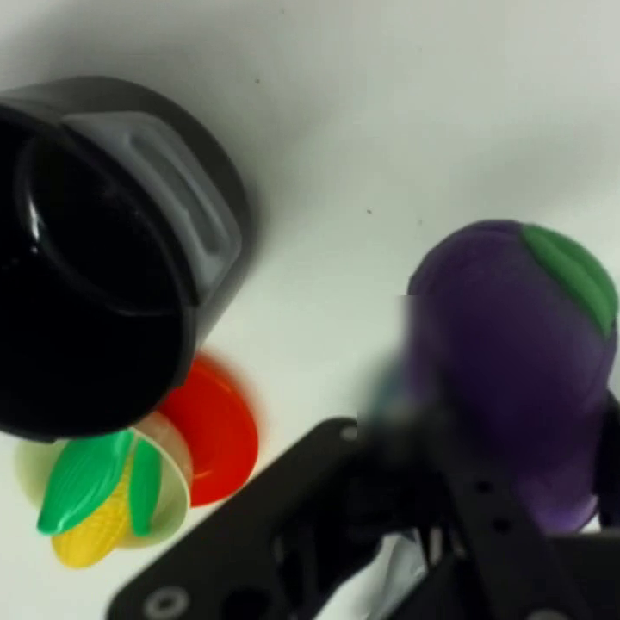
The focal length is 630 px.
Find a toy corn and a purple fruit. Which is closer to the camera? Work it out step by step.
Toy corn: at (101, 508), depth: about 27.8 cm
Purple fruit: at (511, 302), depth: about 14.1 cm
Comparison: 14.1 < 27.8
Closer to the camera: purple fruit
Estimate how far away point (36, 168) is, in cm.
25.0
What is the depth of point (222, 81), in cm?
24.4
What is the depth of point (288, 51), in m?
0.237
